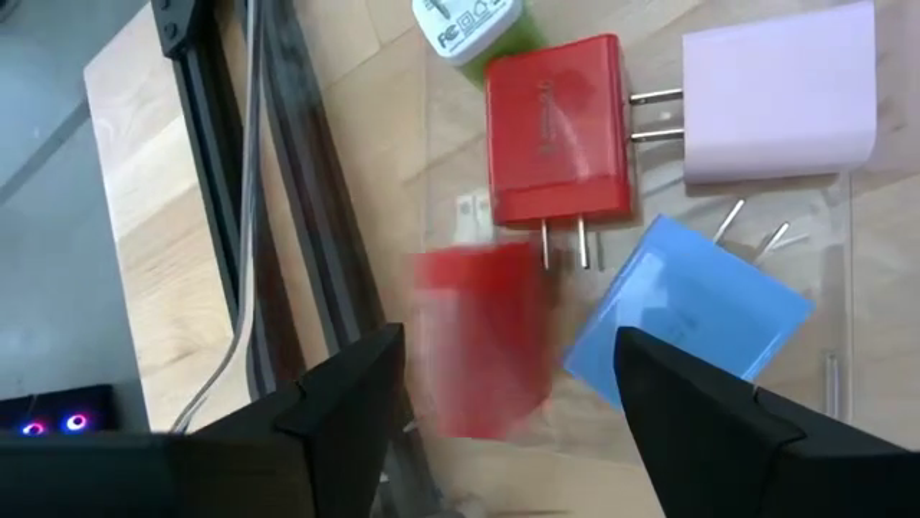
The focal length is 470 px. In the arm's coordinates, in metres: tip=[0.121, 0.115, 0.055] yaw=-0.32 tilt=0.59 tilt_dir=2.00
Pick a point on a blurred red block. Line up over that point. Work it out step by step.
Blurred red block: pixel (482, 338)
Where the gripper would land: (572, 327)
Error right in the picture ~ -0.022 m
Error up in the picture ~ -0.002 m
Picture right, in the arm's axes = (cos(yaw), sin(yaw)) = (cos(-0.32), sin(-0.32)) = (0.949, -0.315)
Picture up, in the arm's axes = (-sin(yaw), cos(yaw)) = (0.315, 0.949)
Move = error right * picture right + error up * picture up = -0.022 * (0.949, -0.315) + (-0.002) * (0.315, 0.949) = (-0.022, 0.005) m
New position = tip + move = (0.121, 0.115) + (-0.022, 0.005) = (0.099, 0.120) m
Length of the move = sqrt((-0.022)**2 + 0.005**2) = 0.023 m
Already lined up (within 0.02 m)? 0.023 >= 0.02, so no
